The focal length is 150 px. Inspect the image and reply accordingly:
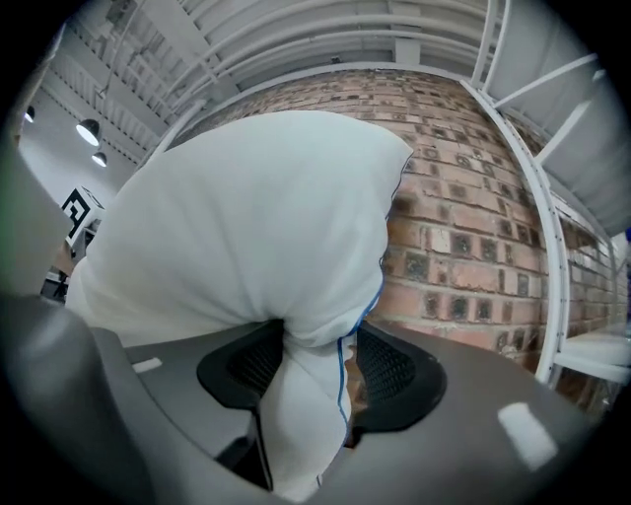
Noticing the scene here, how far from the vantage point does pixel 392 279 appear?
0.242 meters

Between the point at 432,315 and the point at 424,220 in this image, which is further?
the point at 424,220

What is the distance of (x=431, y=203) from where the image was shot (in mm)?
257

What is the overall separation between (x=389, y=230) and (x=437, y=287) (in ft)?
0.449

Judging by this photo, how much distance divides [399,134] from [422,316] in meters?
0.462

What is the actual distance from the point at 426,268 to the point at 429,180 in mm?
206

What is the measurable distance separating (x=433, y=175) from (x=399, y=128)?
199mm

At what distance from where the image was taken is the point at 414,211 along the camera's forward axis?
10.35 inches

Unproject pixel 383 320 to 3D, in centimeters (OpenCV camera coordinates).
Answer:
(11.4, 12.0, 22.8)

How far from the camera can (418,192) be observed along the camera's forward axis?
0.888 ft

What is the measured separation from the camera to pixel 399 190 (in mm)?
284

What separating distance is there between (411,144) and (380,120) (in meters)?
0.148

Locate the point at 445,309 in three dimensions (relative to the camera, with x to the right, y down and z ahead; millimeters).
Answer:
(225, 104, 201)

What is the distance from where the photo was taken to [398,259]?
0.248m

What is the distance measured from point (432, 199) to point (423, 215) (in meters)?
0.048

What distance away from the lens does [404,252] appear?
24.8cm

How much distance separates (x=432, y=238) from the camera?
0.240 meters

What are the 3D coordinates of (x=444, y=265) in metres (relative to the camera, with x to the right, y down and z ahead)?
(0.234, 0.029, 0.221)

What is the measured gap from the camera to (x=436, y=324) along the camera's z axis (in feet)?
0.653
